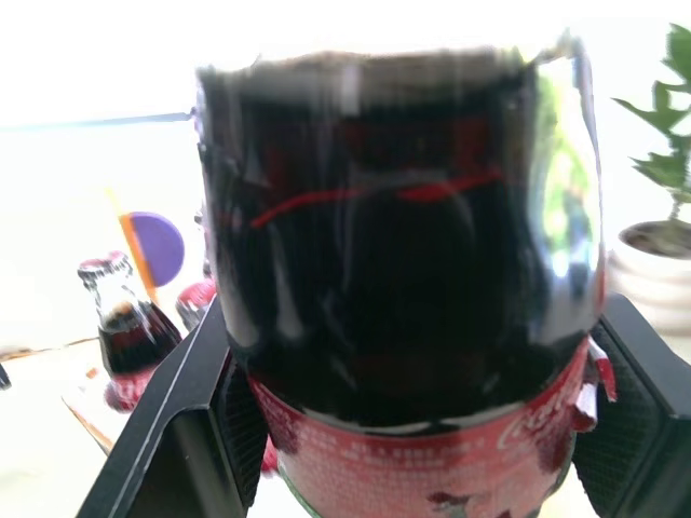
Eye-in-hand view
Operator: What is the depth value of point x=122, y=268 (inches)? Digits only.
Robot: 9.8
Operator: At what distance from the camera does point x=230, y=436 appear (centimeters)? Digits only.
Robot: 6.2
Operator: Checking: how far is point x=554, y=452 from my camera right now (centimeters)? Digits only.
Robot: 6.2
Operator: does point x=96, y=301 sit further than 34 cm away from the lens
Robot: nope
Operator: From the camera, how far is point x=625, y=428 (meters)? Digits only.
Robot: 0.061
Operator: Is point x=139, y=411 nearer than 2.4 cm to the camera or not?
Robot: nope
